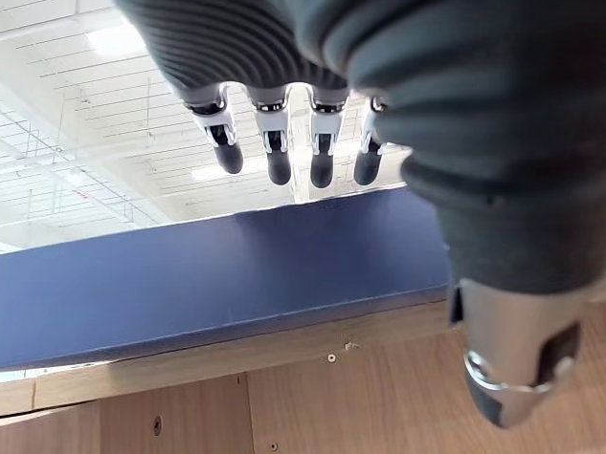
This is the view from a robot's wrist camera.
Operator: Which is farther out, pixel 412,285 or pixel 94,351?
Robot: Pixel 412,285
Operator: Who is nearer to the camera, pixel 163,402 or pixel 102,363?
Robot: Pixel 102,363
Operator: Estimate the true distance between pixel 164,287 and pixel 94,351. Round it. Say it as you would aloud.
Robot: Three centimetres
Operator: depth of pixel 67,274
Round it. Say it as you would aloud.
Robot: Twelve centimetres
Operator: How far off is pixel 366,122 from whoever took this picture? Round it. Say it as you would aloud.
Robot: Thirteen centimetres
